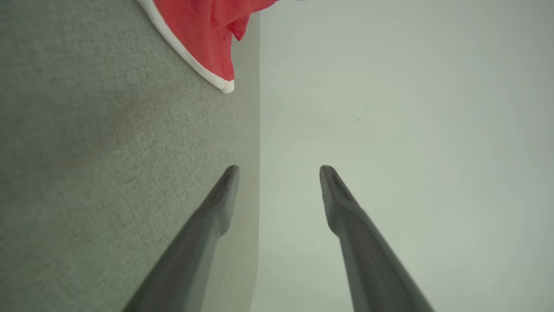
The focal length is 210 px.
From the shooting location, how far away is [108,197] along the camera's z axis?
0.105 metres

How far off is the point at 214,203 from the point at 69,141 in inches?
2.61

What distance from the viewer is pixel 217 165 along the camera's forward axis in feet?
0.682

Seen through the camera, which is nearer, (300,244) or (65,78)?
(65,78)

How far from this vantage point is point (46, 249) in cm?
8.2

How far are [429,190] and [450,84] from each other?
0.335m

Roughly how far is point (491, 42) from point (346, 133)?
37.2 centimetres

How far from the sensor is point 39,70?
7.0 centimetres

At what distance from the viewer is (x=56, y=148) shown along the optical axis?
80mm

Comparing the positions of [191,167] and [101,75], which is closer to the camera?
[101,75]

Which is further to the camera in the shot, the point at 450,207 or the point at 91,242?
the point at 450,207

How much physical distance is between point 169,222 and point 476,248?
1076 mm

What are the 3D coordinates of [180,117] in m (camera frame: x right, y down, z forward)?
(-0.064, -0.022, 0.144)

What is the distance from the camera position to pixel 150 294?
0.167 feet

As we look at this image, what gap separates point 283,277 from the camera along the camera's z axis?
40.12 inches

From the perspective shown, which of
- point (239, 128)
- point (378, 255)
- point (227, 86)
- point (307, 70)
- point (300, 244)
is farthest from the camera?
point (300, 244)

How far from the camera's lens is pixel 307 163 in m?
0.667

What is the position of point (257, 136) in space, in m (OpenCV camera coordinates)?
(-0.030, -0.023, 0.373)

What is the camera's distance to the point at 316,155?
0.647 meters

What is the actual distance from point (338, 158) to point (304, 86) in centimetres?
24.1

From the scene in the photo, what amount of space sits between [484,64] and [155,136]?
66.9 centimetres

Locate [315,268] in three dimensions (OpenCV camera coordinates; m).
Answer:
(0.183, 0.536, 0.941)

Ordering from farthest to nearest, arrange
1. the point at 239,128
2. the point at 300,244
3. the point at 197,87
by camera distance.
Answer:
the point at 300,244 → the point at 239,128 → the point at 197,87
